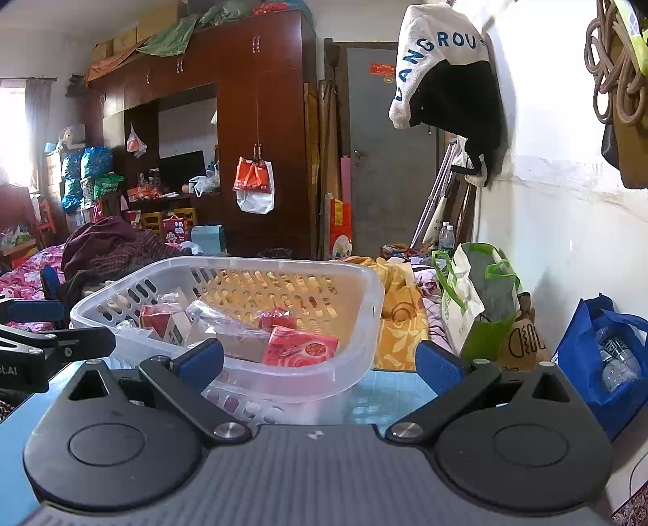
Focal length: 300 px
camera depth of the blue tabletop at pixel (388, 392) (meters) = 0.30
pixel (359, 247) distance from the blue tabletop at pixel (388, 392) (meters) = 2.48
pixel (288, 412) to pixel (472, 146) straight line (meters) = 1.22
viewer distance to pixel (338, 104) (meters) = 2.44
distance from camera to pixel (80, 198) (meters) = 2.36
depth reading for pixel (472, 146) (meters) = 1.03
